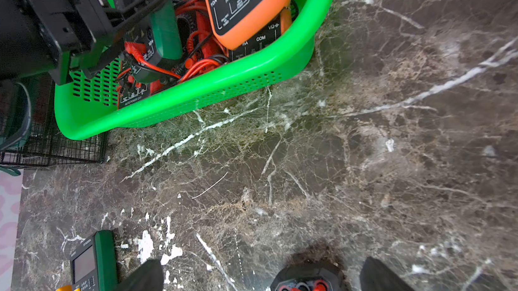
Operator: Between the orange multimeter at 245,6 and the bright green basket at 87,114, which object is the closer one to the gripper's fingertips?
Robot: the orange multimeter
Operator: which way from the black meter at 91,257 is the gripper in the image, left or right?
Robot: right
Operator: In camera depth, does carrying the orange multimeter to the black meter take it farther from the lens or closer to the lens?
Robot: farther
